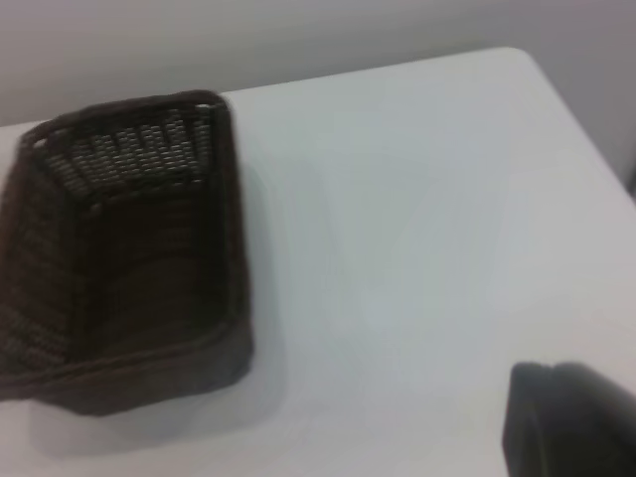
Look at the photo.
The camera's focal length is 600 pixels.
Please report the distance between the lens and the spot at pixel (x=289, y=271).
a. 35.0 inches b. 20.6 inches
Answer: b
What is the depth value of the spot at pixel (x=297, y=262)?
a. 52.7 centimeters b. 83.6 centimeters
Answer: a
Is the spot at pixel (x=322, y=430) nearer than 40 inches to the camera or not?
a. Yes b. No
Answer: a
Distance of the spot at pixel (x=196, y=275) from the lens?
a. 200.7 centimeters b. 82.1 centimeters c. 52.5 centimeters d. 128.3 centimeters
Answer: c
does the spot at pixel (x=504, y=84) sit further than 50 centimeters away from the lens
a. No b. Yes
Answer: b
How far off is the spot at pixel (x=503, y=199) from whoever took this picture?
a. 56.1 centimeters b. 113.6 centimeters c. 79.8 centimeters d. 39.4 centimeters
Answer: a
